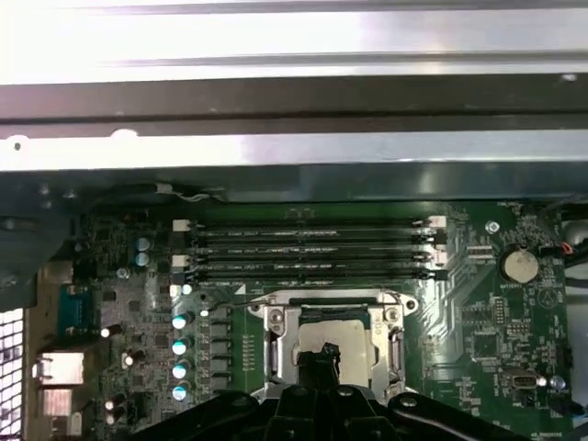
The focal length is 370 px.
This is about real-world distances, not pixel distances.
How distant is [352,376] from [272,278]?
0.074m

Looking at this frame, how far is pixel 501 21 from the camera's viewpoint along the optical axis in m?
0.249

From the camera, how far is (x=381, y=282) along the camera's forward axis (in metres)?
0.222

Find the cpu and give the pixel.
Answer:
(328, 336)

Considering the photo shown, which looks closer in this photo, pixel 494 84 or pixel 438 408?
pixel 494 84

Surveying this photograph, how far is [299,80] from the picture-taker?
0.075 meters

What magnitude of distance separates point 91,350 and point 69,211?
81 mm

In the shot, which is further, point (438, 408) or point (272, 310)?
point (272, 310)

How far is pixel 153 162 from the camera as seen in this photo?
7.7 cm

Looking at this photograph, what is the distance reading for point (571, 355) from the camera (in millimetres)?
215

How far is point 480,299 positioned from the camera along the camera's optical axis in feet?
0.730

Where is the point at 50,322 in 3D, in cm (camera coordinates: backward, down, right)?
(-20.5, 5.5, -13.8)

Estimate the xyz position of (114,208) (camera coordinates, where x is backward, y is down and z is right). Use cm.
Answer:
(-22.8, -1.1, -11.2)

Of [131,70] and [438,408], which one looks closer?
[438,408]

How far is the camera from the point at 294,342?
21.4 centimetres

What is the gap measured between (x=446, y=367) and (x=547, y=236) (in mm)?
103

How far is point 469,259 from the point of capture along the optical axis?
0.224 meters

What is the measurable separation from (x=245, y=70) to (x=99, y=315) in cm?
18.7
